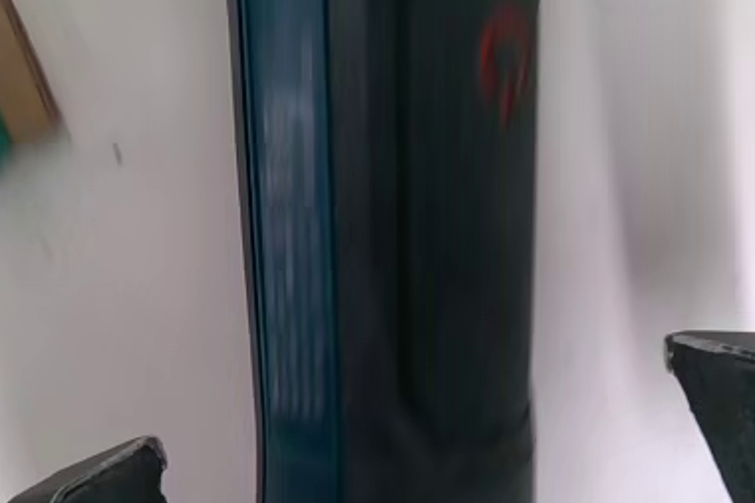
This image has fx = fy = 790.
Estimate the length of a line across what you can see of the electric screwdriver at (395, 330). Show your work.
Actual size ≈ 3.4 cm
Edges: (251, 330), (529, 330)
Apparent size = 529 − 251 = 278 px
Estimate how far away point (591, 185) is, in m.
0.11
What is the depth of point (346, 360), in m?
0.09
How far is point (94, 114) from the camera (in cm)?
11.7
